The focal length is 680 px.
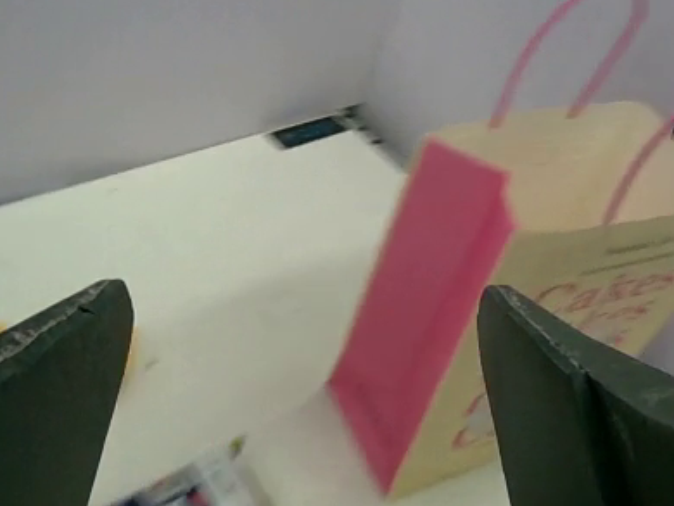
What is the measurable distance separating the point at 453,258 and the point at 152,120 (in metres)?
0.408

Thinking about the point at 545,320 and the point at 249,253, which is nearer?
the point at 545,320

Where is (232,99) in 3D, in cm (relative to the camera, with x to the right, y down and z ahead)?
(-11.5, -17.0, 73.9)

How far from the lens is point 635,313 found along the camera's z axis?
18.59 inches

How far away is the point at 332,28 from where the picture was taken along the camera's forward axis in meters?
0.768

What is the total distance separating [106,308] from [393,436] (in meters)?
0.383

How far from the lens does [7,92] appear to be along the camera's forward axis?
557 millimetres

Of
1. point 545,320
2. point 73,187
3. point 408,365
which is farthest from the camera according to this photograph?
point 73,187

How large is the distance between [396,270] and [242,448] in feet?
0.615

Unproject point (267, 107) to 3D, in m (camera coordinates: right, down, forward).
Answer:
(-0.082, -0.171, 0.789)

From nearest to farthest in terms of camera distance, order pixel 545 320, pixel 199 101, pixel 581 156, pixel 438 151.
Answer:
pixel 545 320
pixel 438 151
pixel 581 156
pixel 199 101

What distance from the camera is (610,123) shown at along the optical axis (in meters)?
0.509

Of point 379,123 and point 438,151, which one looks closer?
point 438,151

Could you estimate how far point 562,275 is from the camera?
38.2 centimetres

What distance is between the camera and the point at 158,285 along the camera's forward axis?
1.978 feet

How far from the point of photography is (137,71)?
63.1 cm

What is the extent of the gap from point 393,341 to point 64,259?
0.310 metres

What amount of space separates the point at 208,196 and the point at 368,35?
0.295 metres

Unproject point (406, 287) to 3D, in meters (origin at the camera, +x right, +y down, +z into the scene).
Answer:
(0.046, 0.022, 0.447)

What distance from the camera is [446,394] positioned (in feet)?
1.443

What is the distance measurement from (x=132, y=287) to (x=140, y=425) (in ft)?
0.443

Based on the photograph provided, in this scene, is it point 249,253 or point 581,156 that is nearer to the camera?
point 581,156

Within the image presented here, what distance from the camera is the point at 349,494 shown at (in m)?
0.516
